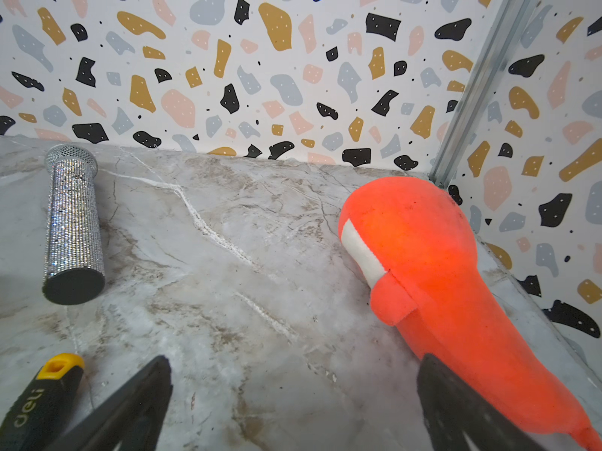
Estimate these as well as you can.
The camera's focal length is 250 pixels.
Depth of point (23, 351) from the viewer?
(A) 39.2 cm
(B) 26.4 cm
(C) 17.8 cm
C

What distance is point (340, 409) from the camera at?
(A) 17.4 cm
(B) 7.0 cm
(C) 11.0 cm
A

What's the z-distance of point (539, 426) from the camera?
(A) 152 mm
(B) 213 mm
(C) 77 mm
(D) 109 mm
A

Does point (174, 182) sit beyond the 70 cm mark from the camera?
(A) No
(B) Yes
A

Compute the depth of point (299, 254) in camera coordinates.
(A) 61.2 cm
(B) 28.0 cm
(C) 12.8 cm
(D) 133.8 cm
B

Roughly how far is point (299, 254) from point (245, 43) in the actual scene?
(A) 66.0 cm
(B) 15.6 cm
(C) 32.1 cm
C

